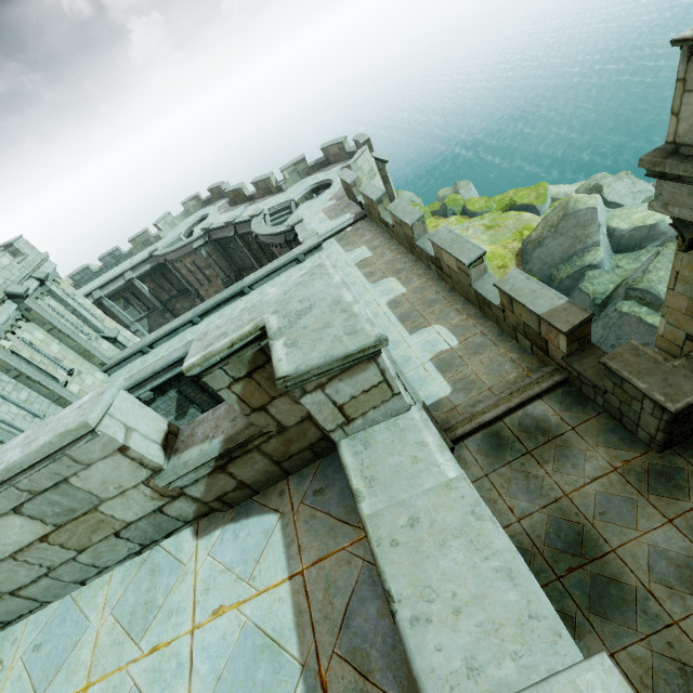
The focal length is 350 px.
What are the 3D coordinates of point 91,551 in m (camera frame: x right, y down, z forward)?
(-2.46, 1.98, 3.34)

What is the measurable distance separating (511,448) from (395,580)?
659 centimetres

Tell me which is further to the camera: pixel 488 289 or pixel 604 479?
pixel 488 289

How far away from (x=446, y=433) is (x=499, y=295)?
12.4 ft

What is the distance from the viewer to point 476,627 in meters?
1.54

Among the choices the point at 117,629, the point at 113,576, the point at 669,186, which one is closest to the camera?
the point at 117,629

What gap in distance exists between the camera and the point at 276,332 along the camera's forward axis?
226 cm

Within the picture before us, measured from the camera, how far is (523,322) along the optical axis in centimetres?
845

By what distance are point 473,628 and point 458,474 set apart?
726mm

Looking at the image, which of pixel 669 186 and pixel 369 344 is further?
pixel 669 186

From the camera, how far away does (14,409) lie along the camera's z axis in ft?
44.7

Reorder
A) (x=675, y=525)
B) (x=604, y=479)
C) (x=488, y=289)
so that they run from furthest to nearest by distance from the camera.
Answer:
(x=488, y=289)
(x=604, y=479)
(x=675, y=525)

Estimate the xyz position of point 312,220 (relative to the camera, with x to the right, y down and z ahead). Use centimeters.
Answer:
(-209, -773, 2123)

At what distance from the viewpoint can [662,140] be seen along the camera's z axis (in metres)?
48.2

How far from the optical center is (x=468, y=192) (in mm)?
39719

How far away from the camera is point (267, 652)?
2.51 m

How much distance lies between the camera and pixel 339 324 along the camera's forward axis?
2152mm

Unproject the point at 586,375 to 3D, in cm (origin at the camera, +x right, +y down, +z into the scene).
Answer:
(486, 58, 703)

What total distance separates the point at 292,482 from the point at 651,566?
19.5 feet

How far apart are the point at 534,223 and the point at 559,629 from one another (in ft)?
105

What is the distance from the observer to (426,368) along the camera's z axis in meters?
10.2

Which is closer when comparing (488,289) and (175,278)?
(488,289)

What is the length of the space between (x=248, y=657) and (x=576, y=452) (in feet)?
22.2
